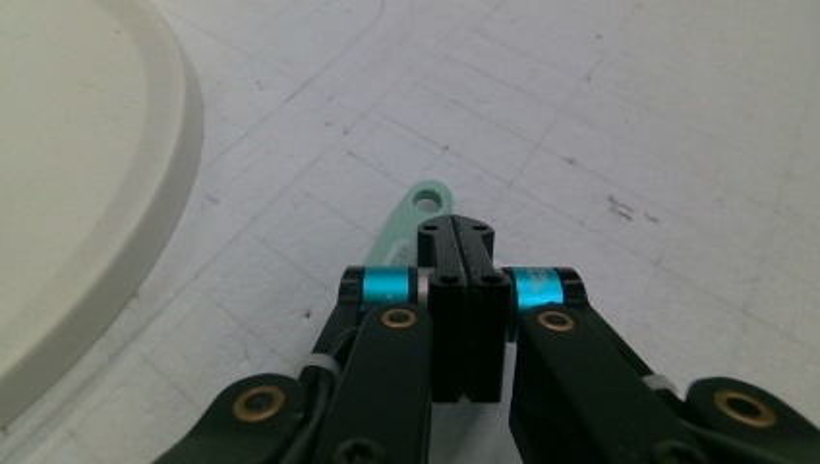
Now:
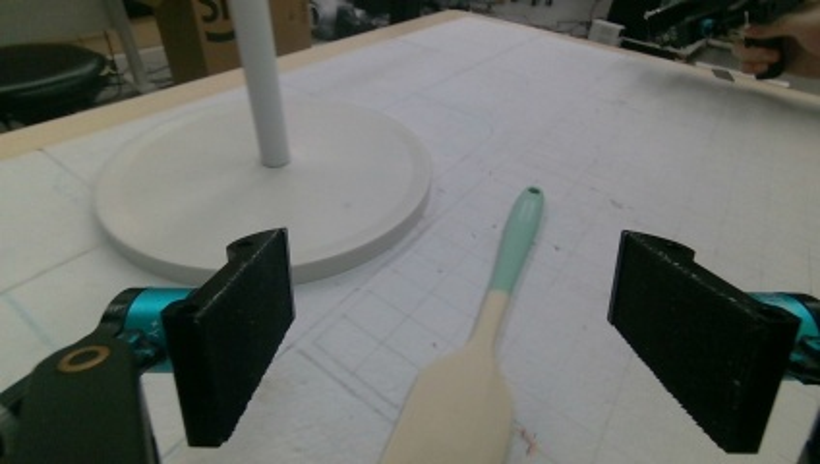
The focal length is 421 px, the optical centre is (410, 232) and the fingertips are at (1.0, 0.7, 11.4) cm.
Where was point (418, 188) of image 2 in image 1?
[128, 209]
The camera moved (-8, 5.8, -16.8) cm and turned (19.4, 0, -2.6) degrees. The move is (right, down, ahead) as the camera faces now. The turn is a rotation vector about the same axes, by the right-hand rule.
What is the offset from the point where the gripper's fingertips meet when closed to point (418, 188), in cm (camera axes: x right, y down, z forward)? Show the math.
In image 1: (128, 209)
Lens distortion: small
Corrected for the turn = (128, 209) rotated by (-19.4, 0, 2.6) degrees = (116, 341)
Parallax in x = 116 − 418 = -302 px
Pixels from centre = 116 − 410 = -294 px
Depth = (focal length × move right − pixels from centre × move ahead) / parallax = (421 × (-8) − (-294) × (-16.8)) / (-302) = (-3368 − 4939.2) / (-302) = -8307.2 / (-302) = 27.5 cm
Right of the camera = (x − centre x) × depth / focal length = (418 − 410) × 27.5 / 421 = 0.5 cm
Down from the camera = (y − centre y) × depth / focal length = (188 − 232) × 27.5 / 421 = -2.9 cm
From the fingertips = (right, down, depth) − fingertips = (0.5, -2.9, 27.5) − (1.0, 0.7, 11.4) = (-0.5, -3.6, 16.1) cm
Between the fingers? no
